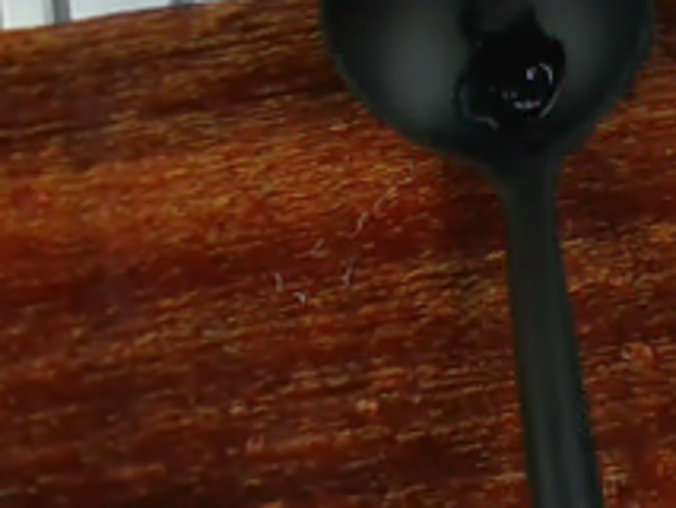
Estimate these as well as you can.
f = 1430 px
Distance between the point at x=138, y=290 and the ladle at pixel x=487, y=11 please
141 millimeters
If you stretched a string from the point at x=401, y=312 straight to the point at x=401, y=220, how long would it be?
29 millimeters
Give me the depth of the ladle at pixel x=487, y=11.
414 millimeters
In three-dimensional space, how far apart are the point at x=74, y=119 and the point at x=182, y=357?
84 millimeters
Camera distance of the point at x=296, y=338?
447 millimeters
